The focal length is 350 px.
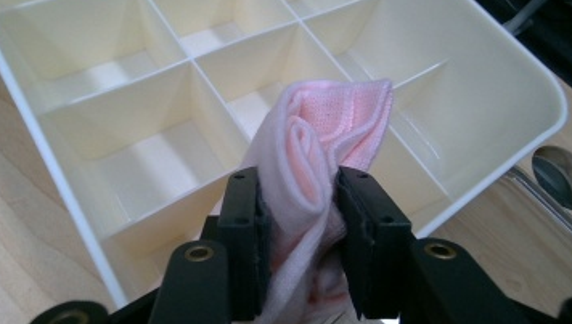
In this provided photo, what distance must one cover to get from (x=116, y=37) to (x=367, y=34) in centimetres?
15.3

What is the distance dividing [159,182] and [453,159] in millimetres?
170

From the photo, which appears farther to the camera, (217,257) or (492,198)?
(492,198)

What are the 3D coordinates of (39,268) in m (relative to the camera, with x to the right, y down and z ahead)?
(-0.111, 0.048, 0.149)

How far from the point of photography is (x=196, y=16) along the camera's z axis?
0.21 m

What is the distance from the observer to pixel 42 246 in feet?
0.50

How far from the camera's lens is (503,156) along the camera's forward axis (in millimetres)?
169

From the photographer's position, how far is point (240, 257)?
7.0cm

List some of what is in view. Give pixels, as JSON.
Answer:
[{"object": "rolled pink cloth", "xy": [322, 145]}]

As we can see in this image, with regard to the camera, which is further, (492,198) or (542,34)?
(542,34)

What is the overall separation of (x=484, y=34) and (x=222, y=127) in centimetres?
13.6

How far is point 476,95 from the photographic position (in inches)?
7.55

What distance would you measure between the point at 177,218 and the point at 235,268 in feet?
0.27

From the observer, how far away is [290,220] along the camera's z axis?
0.09 m

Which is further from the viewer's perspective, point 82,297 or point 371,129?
point 82,297

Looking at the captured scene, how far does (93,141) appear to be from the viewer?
16.1cm

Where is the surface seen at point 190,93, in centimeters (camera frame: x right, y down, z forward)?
(-4.9, -3.5, 17.7)

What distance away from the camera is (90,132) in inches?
6.08
